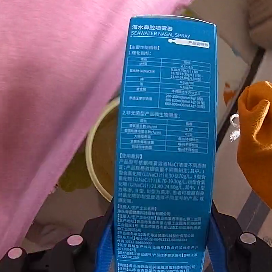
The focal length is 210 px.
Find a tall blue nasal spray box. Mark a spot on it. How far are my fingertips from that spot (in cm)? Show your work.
Where the fingertips would meet: pixel (159, 203), depth: about 13.1 cm
Tall blue nasal spray box: pixel (165, 159), depth: about 9.6 cm
Forward = object depth - fingertip depth = 9.6 - 13.1 = -3.5 cm
Right of the fingertips: about 0.3 cm
Down from the fingertips: about -3.0 cm
Total distance = sqrt(forward^2 + right^2 + down^2) = sqrt((-3.5)^2 + 0.3^2 + (-3.0)^2) = 4.6 cm
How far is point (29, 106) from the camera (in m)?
0.18
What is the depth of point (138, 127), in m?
0.10
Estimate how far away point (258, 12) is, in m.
0.74
